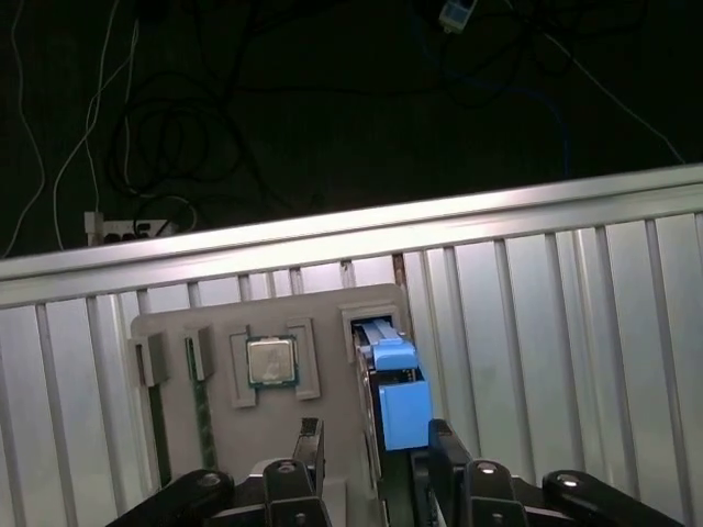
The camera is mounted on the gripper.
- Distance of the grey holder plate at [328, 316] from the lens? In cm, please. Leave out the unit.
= 32.7
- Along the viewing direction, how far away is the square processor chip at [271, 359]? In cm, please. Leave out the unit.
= 31.5
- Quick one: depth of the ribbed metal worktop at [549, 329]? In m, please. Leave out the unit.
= 0.336
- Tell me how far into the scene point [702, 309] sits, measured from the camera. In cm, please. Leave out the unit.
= 33.6
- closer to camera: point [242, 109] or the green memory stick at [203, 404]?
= green memory stick at [203, 404]
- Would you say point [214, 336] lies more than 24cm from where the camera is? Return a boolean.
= true
